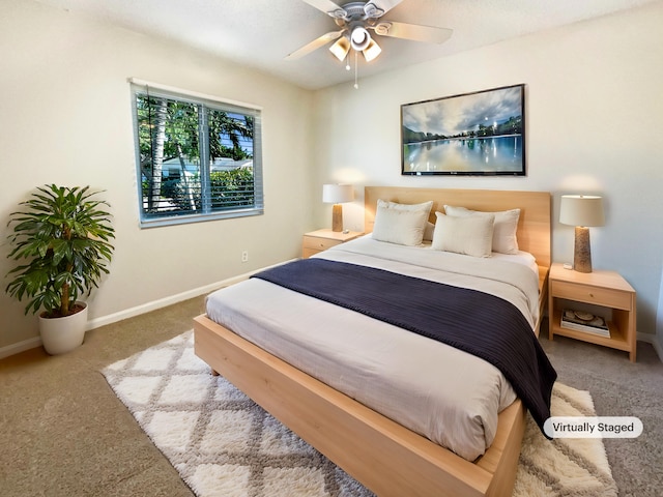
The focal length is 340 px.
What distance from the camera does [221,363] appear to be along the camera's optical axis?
195 centimetres

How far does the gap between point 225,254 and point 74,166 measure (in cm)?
161

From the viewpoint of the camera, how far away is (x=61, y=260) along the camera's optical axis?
229cm

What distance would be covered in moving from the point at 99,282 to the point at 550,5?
4029mm

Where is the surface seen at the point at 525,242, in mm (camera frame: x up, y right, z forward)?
(50, 1719, 2973)

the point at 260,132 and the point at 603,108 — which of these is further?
the point at 260,132

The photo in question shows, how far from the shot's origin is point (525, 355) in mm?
1523

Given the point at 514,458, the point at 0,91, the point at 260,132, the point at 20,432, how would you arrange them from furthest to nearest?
the point at 260,132
the point at 0,91
the point at 20,432
the point at 514,458

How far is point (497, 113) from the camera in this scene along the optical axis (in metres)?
3.04

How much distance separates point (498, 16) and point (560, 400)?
8.69 feet

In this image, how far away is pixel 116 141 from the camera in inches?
111

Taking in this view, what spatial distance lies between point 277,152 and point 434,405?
12.0 feet

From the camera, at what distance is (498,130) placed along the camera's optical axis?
3053 millimetres

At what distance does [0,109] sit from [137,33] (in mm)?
1215

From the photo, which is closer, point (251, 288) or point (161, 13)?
point (251, 288)

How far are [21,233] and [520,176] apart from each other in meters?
3.98

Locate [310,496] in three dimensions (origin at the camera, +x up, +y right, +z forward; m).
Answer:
(-1.01, -0.09, 1.37)

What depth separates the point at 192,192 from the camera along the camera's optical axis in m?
3.44

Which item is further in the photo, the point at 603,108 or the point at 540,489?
the point at 603,108

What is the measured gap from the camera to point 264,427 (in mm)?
1740

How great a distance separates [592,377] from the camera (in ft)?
6.93

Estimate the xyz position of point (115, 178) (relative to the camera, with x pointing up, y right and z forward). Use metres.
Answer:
(0.59, -1.83, 2.84)

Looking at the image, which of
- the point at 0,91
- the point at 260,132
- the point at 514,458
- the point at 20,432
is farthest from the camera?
the point at 260,132
